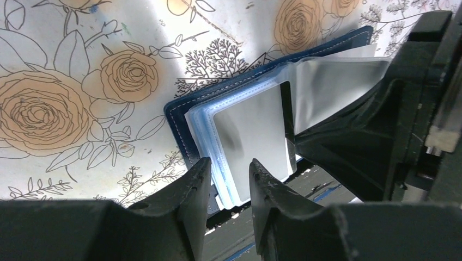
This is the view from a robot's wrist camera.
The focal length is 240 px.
The blue wallet at column 357, row 39 lies roughly 13.4 cm from the fingertips.
